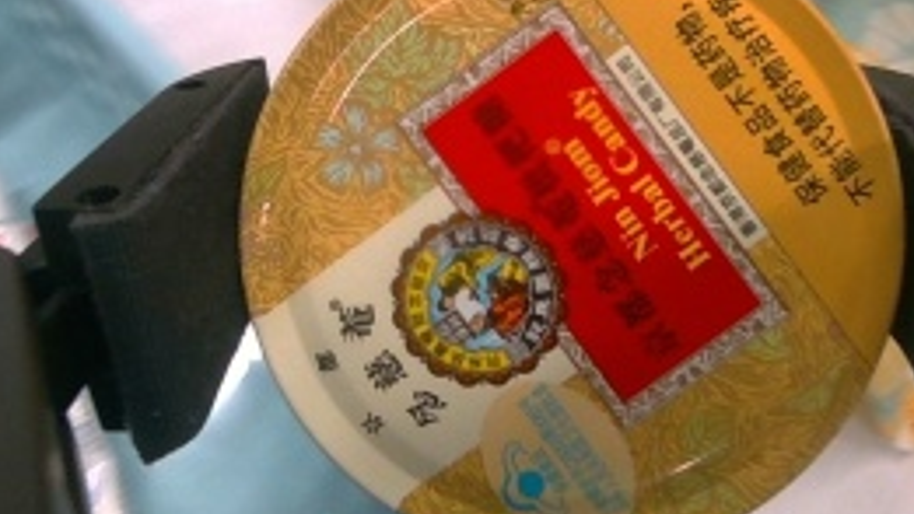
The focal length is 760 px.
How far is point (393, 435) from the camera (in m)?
0.073
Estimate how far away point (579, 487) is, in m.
0.073
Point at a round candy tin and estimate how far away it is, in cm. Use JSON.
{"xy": [576, 194], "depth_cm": 7.3}
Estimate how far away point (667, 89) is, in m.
0.073
